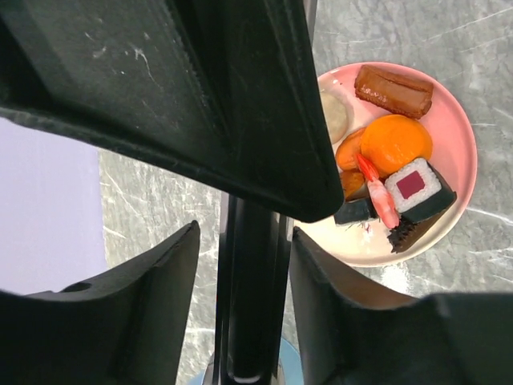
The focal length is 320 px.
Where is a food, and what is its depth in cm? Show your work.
Location: (405, 95)
Edge pixels: (355, 81), (431, 103)
Apparent size = √((431 - 355)² + (103 - 81)²) = 79 px
Actual size ≈ 7.2 cm
Distance from the camera = focal length · actual size / apparent size = 320 · 7.2 / 79 = 29.2 cm
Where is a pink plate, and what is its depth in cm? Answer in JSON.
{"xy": [358, 246], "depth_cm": 33.2}
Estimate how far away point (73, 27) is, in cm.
6.1
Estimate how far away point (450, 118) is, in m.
0.285
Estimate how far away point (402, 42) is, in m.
0.312
